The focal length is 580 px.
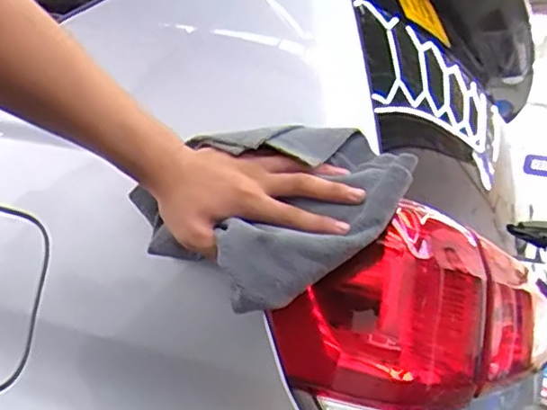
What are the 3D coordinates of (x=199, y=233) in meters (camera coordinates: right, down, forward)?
(-0.061, 0.023, 0.472)

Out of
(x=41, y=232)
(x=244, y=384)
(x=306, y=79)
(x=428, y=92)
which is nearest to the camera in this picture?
(x=244, y=384)

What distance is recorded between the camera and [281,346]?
1.594 feet

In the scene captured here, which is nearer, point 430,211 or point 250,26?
point 430,211

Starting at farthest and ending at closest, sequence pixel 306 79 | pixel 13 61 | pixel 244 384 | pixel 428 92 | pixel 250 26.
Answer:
pixel 250 26
pixel 306 79
pixel 428 92
pixel 244 384
pixel 13 61

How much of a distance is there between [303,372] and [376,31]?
0.488 meters

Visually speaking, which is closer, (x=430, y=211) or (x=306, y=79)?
(x=430, y=211)

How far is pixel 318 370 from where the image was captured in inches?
18.74

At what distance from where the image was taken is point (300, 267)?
1.476ft

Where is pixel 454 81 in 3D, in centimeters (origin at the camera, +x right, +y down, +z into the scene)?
(27.1, -18.5, 86.3)

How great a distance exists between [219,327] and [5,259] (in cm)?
26.5

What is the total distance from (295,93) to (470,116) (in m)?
0.664

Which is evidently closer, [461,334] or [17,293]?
[461,334]

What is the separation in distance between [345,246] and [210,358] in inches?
6.17

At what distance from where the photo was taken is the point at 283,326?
0.486 m

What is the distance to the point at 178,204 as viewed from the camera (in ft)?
1.569

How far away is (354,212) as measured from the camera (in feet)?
1.579

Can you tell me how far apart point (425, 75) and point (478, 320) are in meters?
0.360

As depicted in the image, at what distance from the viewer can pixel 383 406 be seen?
467 mm

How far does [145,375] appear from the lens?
528mm

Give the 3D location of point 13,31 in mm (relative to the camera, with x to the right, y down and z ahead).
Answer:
(-196, -131, 436)

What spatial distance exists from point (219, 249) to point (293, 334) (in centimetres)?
9.7

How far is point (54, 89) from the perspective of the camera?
45.4 centimetres
